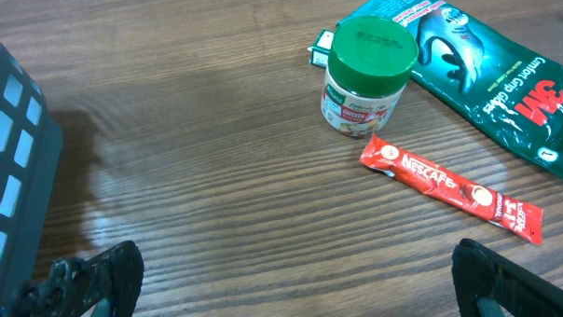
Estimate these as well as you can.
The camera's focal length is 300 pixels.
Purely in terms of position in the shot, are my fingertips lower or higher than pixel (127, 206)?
Lower
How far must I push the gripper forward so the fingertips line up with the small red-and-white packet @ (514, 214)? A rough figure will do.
12 cm
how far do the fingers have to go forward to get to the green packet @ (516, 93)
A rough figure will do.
22 cm
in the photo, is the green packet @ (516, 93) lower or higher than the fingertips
Higher
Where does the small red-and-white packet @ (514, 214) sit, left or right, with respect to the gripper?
Right
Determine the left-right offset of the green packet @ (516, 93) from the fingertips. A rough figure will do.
Right by 22 cm
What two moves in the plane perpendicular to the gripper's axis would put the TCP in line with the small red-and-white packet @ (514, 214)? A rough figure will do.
Right by 18 cm, down by 8 cm
